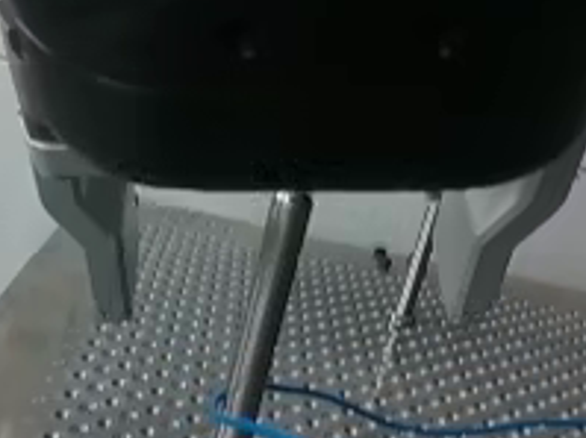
Of the point at 363,351 and the upright post at pixel 254,363, the one with the larger depth is the point at 363,351.
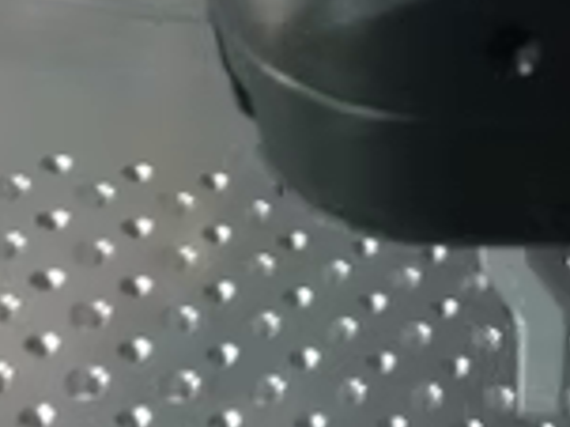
Of the point at 413,421 and the point at 247,164, the one with the larger depth is the point at 247,164.
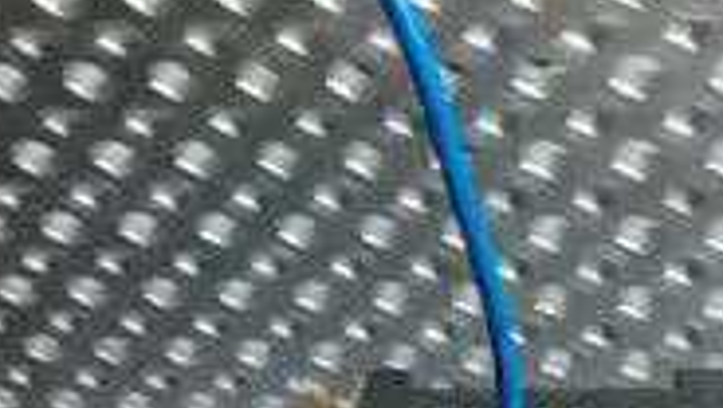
Of the point at 186,100 and the point at 119,327, the one with the larger depth is the point at 119,327.
